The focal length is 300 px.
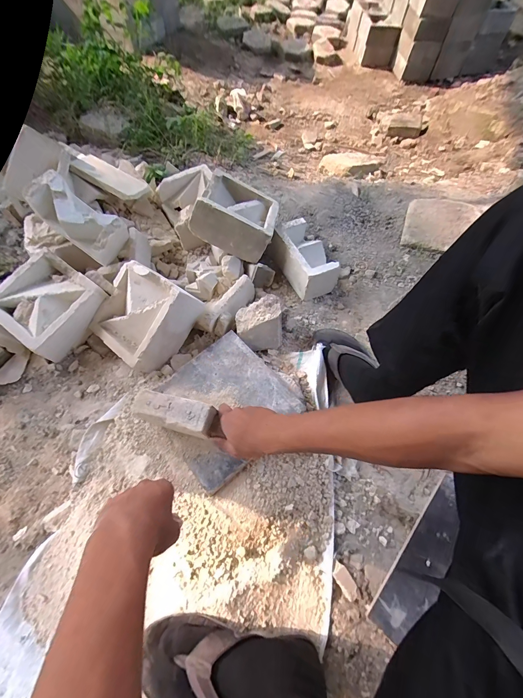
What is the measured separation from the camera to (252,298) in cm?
80.4

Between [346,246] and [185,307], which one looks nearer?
[185,307]

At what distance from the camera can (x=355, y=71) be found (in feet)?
6.318

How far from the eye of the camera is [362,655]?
0.491 m

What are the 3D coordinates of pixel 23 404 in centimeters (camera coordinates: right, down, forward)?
(-54.4, 12.8, 69.0)

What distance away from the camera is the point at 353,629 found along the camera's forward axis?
504mm

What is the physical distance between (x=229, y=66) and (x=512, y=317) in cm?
233.4

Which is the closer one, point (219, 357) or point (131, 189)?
point (219, 357)

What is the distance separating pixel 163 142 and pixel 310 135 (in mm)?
871

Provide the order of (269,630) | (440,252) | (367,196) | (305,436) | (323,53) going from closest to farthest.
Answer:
(305,436)
(269,630)
(440,252)
(367,196)
(323,53)

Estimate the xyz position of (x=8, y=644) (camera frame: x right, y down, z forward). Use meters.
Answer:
(-0.410, 0.477, 0.489)

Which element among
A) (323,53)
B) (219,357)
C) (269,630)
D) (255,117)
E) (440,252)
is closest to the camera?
(269,630)

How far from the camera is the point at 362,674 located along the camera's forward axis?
1.573ft

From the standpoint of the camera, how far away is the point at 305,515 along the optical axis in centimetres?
56.1

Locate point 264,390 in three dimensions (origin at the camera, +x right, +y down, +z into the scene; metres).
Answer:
(0.007, 0.086, 0.624)

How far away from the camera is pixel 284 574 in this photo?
1.689 ft

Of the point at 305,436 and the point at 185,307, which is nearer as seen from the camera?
the point at 305,436

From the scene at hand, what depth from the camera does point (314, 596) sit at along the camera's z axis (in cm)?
51.5

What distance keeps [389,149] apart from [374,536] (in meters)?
1.697

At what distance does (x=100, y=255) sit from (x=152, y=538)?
0.672 meters

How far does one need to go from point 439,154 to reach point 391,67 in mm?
912

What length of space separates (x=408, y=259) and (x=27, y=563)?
1.109m

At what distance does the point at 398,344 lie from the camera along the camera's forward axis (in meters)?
0.472
